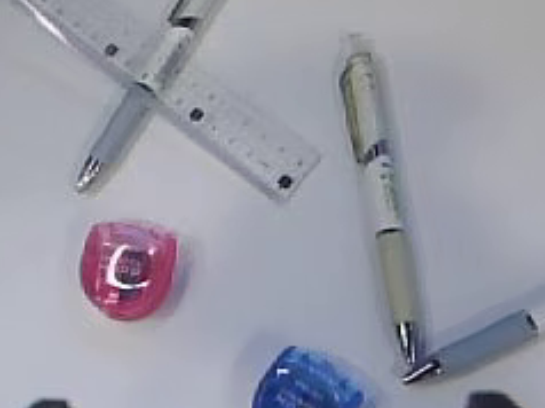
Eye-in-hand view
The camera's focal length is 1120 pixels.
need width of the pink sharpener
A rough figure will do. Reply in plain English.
roughly 38 millimetres

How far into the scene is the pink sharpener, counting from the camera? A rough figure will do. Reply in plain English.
Roughly 463 millimetres from the viewpoint.

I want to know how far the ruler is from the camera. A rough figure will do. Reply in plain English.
Looks like 514 millimetres.

